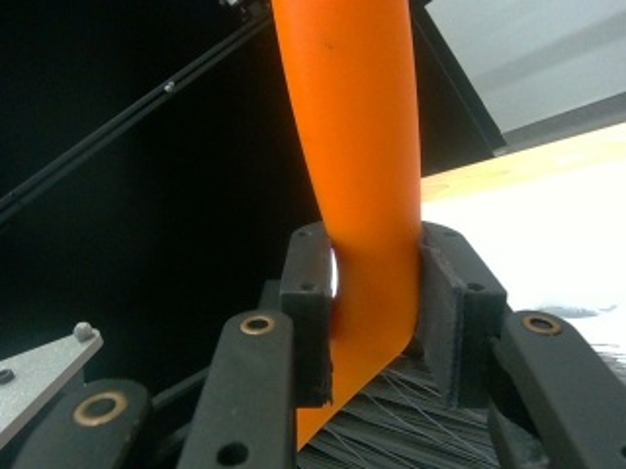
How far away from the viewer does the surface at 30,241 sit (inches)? 23.0 inches
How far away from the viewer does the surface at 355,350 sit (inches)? 3.8 inches
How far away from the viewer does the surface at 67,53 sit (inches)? 24.9 inches
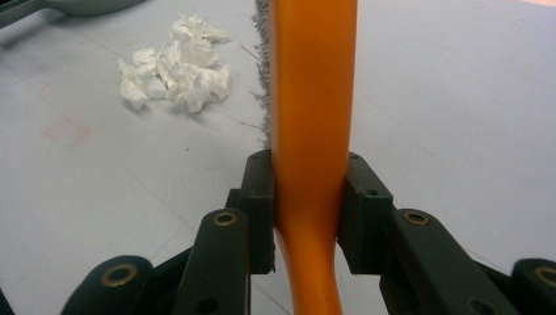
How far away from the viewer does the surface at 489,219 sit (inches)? 7.1 inches
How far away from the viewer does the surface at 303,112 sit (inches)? 3.1 inches
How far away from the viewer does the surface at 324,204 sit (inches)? 3.4 inches
